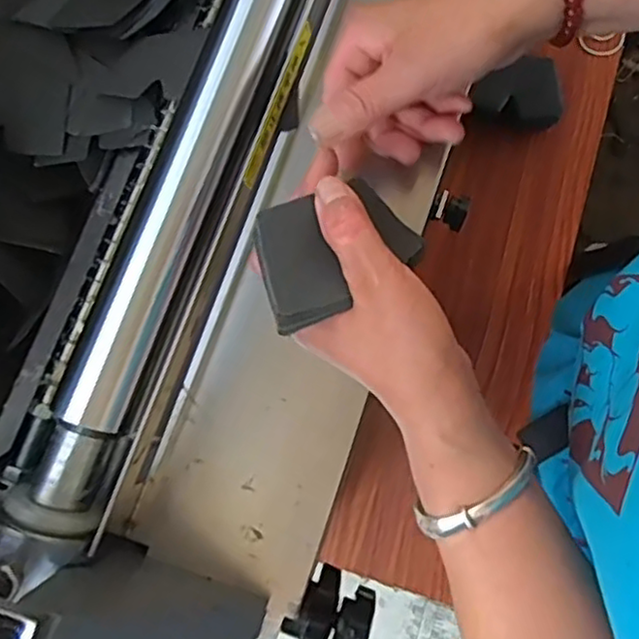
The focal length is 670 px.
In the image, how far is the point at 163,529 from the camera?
0.397 meters

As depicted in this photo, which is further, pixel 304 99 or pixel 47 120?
pixel 47 120

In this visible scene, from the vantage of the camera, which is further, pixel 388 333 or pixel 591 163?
pixel 591 163

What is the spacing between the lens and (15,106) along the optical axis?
1.484ft

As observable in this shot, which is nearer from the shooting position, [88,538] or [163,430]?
[88,538]

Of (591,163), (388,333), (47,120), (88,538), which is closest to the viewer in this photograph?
(388,333)

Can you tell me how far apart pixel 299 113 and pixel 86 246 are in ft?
0.546

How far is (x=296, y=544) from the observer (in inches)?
15.21

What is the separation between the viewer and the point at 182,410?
39.6 cm

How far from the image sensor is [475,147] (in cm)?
56.8

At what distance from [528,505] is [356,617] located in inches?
5.69

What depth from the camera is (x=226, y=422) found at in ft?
1.284

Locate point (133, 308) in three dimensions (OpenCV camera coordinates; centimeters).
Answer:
(-9.4, -1.0, 37.6)

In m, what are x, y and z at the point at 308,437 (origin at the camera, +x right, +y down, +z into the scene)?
(-0.001, 0.060, 0.389)

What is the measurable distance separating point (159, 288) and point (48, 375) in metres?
0.107

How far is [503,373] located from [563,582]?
27.6 cm

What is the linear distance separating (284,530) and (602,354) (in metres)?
0.192

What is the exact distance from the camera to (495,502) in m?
0.301

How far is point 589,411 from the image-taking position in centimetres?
33.6

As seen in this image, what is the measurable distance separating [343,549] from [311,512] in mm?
202

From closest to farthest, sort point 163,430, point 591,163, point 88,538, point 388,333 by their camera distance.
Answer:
point 388,333 → point 88,538 → point 163,430 → point 591,163

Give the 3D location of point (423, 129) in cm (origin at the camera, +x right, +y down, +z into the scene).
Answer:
(5.8, -10.5, 34.7)

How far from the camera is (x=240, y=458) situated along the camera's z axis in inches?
15.37
